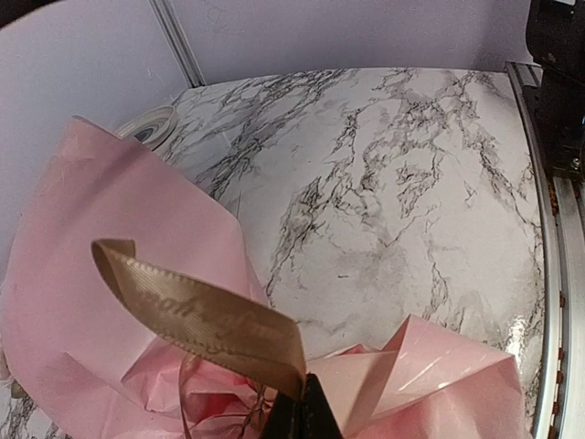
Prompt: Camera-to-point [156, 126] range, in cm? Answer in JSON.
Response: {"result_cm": 53.9}

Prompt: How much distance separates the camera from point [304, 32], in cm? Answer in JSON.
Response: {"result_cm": 53.9}

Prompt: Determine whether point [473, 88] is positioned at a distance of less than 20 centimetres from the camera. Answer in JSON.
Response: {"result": false}

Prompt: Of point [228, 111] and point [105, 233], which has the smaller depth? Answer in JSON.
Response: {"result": "point [105, 233]"}

